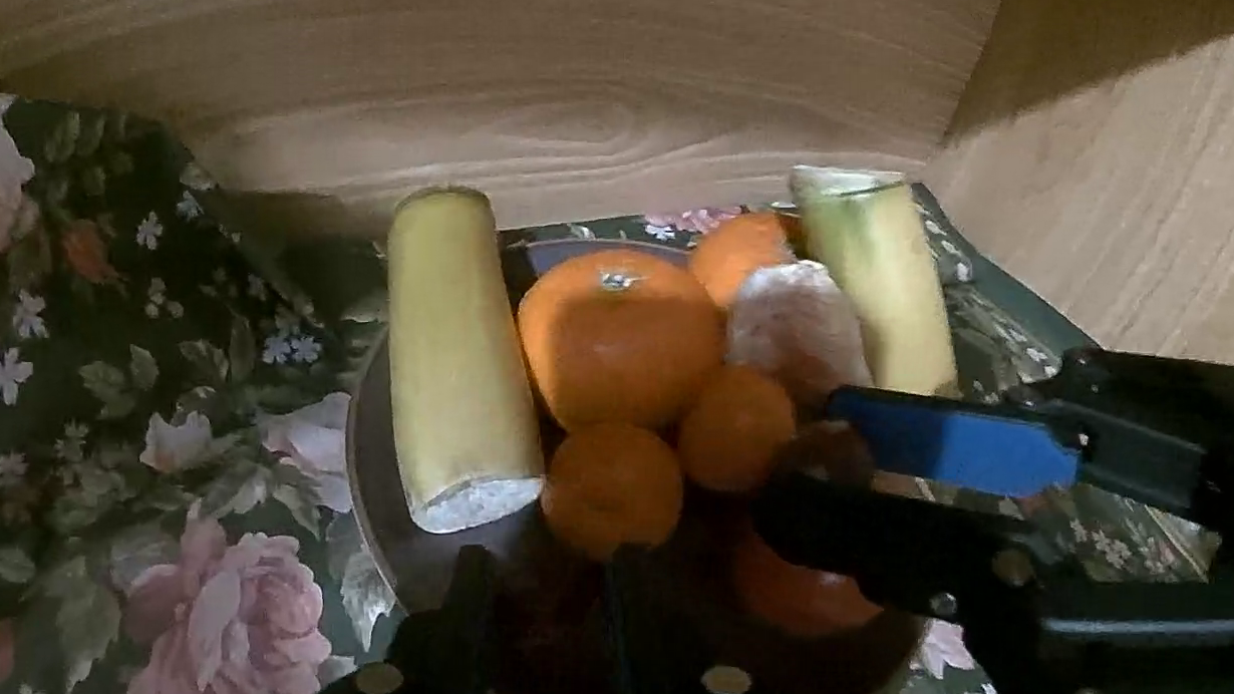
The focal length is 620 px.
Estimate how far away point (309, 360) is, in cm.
21.5
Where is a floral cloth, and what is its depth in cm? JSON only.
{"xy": [50, 486], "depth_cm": 13.3}
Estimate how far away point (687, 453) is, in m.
0.155
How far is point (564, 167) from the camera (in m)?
0.266
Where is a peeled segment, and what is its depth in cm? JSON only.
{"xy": [468, 450], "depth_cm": 14.2}
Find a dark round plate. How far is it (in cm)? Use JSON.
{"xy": [552, 672], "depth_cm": 13.2}
